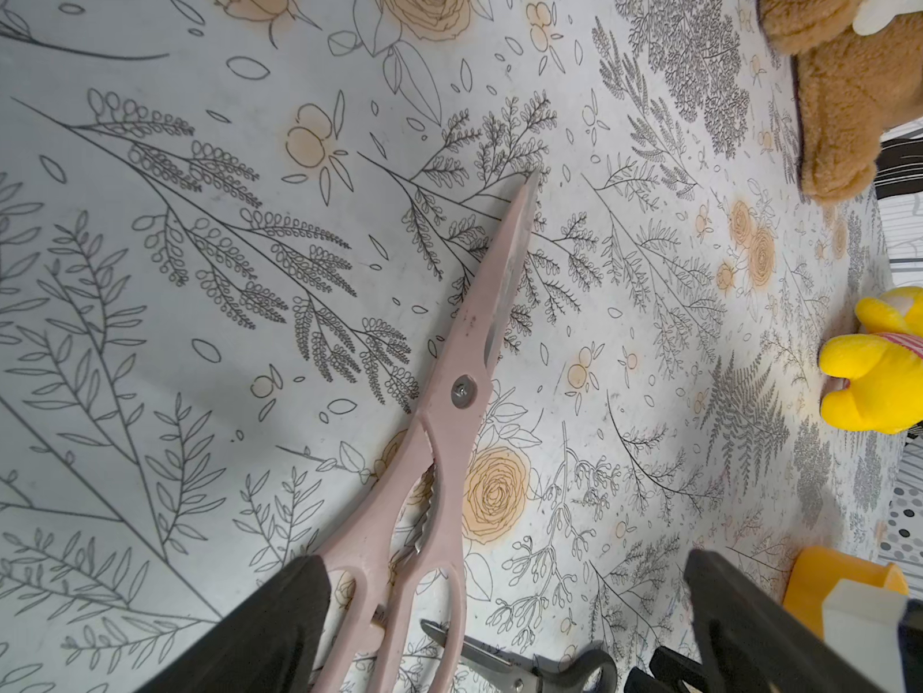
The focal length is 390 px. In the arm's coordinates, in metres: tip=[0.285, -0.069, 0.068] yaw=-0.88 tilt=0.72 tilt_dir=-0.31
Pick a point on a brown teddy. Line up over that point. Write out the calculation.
Brown teddy: at (878, 80)
Going straight down, the gripper lands at: (407, 487)
Error right in the picture ≈ 0.316 m
Error up in the picture ≈ 0.200 m
Picture right, in the arm's axes = (cos(yaw), sin(yaw)) = (cos(-0.88), sin(-0.88)) = (0.637, -0.771)
Picture up, in the arm's axes = (-sin(yaw), cos(yaw)) = (0.771, 0.637)
Move = error right × picture right + error up × picture up = 0.316 × (0.637, -0.771) + 0.200 × (0.771, 0.637) = (0.355, -0.116) m
Goal = tip + move = (0.285, -0.069) + (0.355, -0.116) = (0.640, -0.185) m
Length of the move = √(0.355² + (-0.116)²) = 0.373 m
Lined up before moving (within 0.02 m)? 0.373 ≥ 0.02, so no
